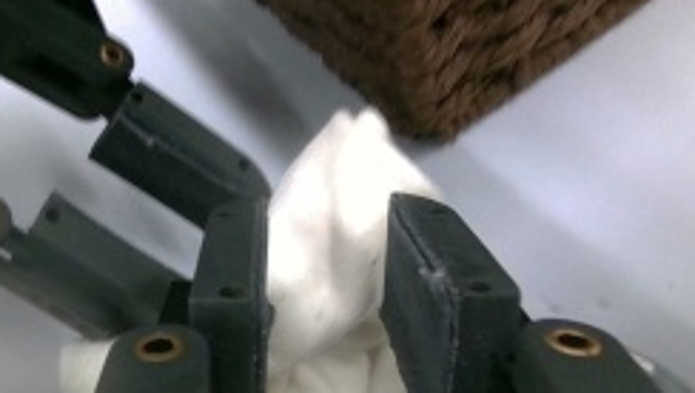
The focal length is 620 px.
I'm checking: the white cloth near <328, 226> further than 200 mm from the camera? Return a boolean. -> False
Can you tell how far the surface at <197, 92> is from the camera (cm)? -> 19.9 cm
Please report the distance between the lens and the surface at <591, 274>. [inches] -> 5.9 in
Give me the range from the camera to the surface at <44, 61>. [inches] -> 5.0 in
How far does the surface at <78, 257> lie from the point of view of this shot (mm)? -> 104 mm
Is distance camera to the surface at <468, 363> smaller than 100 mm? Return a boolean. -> True
